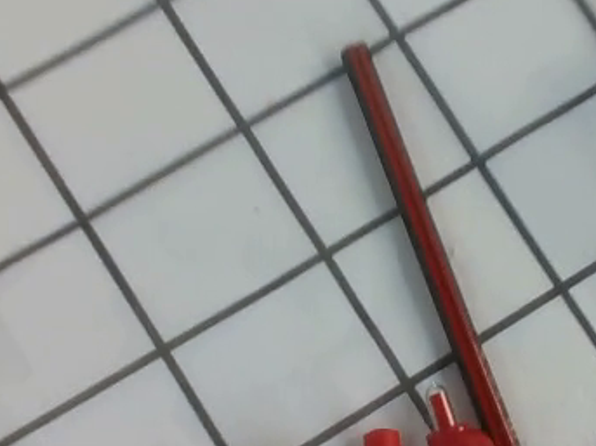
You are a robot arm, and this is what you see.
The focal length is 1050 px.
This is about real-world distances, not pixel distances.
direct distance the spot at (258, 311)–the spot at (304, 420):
30 millimetres
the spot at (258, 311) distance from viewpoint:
265 millimetres
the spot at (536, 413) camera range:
261 millimetres
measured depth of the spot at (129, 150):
273 millimetres
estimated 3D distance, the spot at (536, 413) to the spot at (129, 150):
123 millimetres
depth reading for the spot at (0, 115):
274 millimetres
